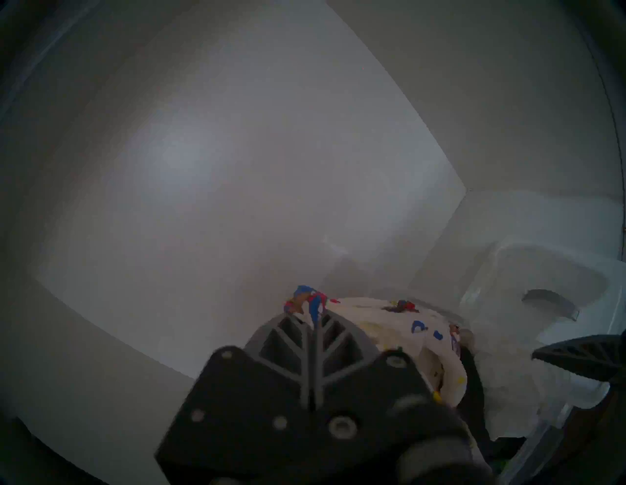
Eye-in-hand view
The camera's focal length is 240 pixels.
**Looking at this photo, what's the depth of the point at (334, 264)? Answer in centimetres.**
approx. 63.8 centimetres

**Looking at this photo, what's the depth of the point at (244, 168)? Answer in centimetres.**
approx. 51.3 centimetres

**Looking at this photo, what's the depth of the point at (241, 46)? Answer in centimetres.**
approx. 46.6 centimetres

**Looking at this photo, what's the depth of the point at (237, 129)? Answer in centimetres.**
approx. 49.5 centimetres

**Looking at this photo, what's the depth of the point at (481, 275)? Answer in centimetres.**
approx. 57.9 centimetres

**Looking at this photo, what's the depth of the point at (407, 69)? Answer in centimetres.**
approx. 57.0 centimetres

